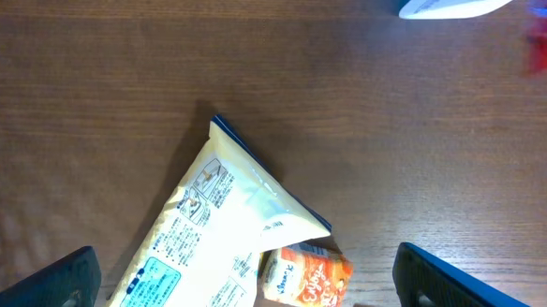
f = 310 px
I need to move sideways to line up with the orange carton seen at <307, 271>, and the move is 0.054 meters right.
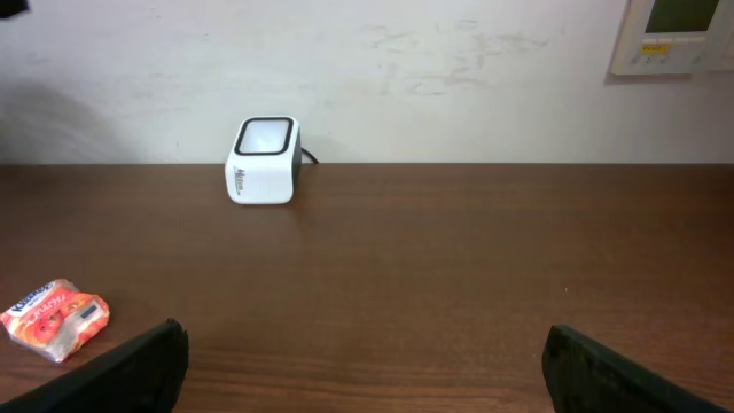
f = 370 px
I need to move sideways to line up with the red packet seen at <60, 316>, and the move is 0.246 meters left.
